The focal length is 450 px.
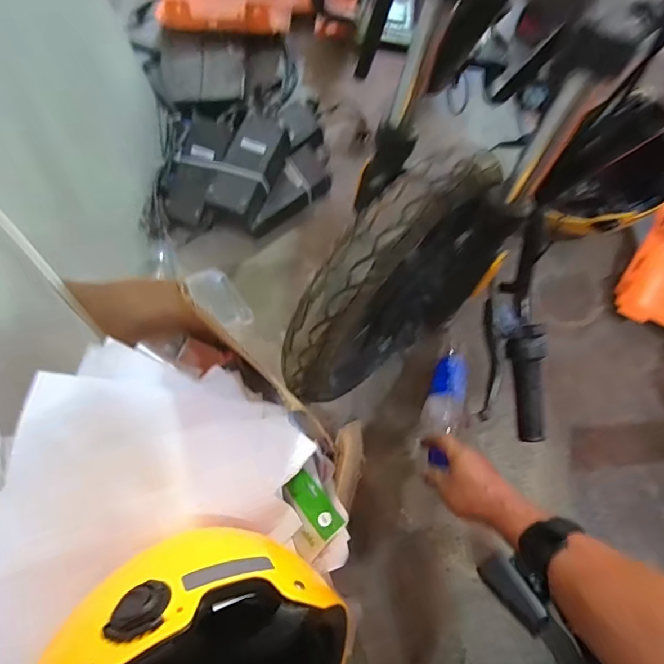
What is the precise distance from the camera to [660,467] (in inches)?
28.48

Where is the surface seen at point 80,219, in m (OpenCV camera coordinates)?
(-0.323, -0.145, 0.574)

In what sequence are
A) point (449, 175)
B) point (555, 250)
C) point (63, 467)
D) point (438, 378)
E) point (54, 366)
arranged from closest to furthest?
point (63, 467) < point (449, 175) < point (54, 366) < point (438, 378) < point (555, 250)

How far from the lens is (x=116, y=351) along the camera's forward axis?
0.405 meters

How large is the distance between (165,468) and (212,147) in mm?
550

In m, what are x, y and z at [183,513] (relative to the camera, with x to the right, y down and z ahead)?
(-0.144, 0.176, 0.433)

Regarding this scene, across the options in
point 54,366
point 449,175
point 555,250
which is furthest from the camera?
point 555,250

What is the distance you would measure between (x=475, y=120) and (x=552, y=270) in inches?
14.24

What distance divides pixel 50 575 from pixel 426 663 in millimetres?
562

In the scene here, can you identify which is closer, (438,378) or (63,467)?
(63,467)

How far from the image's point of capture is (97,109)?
59.6cm

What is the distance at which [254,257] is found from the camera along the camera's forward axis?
0.802 meters

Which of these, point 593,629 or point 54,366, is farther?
point 54,366

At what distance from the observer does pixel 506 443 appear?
732 mm

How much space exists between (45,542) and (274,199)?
0.591 meters

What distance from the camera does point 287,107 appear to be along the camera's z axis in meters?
0.818

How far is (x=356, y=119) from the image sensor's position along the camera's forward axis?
0.846 metres

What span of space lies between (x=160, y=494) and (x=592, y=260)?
0.768 meters

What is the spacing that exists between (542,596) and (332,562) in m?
0.195

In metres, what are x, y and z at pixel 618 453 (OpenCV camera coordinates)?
(0.467, 0.199, 0.728)

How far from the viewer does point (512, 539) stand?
44.8cm

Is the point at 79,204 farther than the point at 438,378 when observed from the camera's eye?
No

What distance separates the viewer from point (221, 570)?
1.109 ft
